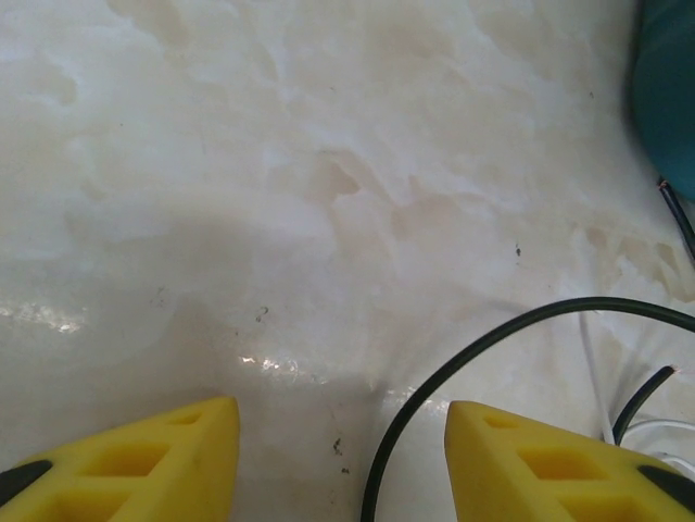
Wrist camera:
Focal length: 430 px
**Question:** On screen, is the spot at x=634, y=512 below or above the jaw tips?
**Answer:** Below.

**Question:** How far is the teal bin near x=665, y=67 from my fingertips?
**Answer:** 15.7 centimetres.

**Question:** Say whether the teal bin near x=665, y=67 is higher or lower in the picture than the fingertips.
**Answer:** Higher.

